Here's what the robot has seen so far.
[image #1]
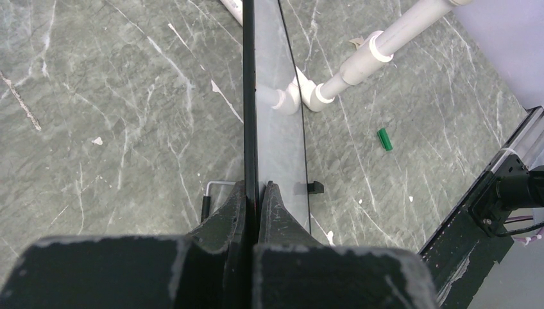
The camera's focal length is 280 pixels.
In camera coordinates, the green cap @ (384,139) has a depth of 49.4 cm.
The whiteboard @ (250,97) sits 13.4 cm from the camera.
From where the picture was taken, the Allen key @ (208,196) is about 38.0 cm away.
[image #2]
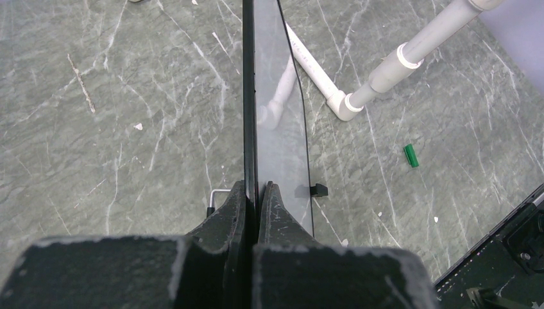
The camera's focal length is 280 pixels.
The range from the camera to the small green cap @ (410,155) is 48.5 cm.
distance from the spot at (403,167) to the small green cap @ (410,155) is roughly 2.6 cm
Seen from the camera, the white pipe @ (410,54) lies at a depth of 31.1 cm.
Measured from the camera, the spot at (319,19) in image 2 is 54.0 cm away.
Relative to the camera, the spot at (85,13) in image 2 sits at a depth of 44.0 cm.
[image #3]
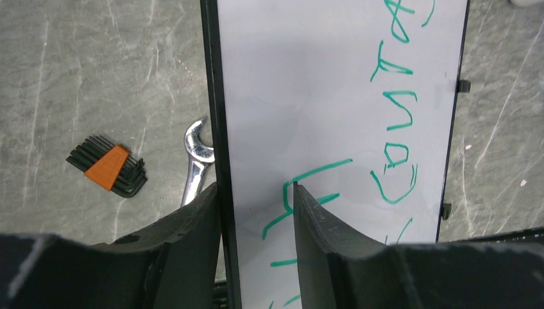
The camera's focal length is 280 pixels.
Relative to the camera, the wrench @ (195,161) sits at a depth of 31.3 cm.
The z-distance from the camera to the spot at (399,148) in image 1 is 51.0 cm.
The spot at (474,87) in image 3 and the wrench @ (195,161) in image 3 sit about 34.6 cm from each other.
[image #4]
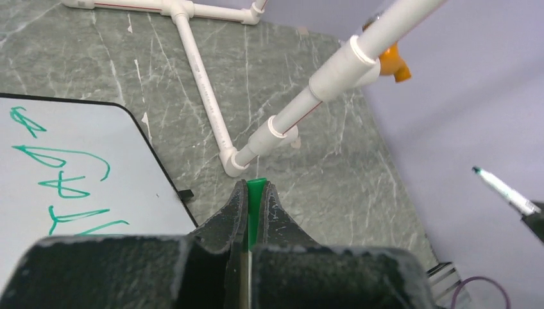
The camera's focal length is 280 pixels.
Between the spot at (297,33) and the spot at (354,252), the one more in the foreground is the spot at (354,252).
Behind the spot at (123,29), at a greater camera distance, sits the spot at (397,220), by 15.1 cm.
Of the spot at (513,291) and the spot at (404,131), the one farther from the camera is the spot at (404,131).
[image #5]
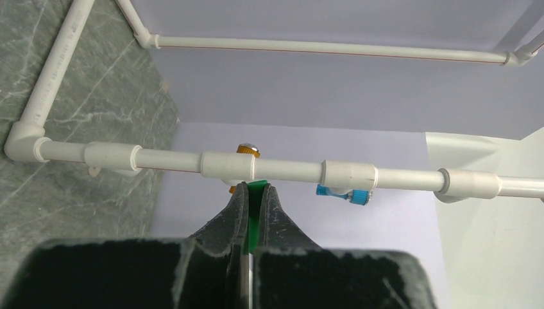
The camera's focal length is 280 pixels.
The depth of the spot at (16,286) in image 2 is 3.3 cm.
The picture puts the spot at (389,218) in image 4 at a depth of 65.4 cm.
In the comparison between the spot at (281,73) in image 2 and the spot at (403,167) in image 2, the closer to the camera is the spot at (281,73) in image 2.
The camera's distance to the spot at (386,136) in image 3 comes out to 21.3 cm.
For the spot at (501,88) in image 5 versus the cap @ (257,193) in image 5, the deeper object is the spot at (501,88) in image 5.
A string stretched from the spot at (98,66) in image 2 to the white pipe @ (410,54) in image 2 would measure 43.7 cm.
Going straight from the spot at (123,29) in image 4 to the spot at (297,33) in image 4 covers 45.6 cm.
